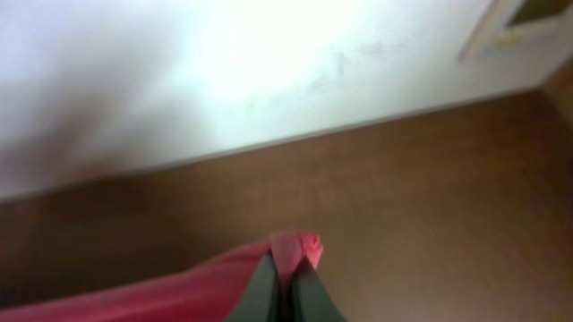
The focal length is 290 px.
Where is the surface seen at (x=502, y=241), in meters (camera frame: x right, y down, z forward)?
(0.343, 0.127, 0.451)

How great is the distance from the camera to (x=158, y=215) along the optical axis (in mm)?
513

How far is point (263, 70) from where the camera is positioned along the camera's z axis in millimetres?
397

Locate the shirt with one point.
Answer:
(161,295)

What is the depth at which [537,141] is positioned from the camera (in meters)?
0.518

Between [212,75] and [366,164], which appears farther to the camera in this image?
[366,164]

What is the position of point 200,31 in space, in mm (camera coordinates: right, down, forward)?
(-95, -146, 328)

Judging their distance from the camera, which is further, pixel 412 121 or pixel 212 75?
pixel 412 121

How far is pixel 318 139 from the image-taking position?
0.555 meters

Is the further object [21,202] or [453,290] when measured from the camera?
[21,202]

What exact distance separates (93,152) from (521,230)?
2.294ft

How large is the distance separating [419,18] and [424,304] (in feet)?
1.308

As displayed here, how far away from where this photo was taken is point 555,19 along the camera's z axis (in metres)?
0.395

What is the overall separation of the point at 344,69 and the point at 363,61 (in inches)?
1.12

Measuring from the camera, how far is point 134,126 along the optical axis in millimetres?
440

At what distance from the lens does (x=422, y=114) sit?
56.1cm

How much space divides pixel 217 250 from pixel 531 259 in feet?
1.597

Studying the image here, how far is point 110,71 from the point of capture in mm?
348
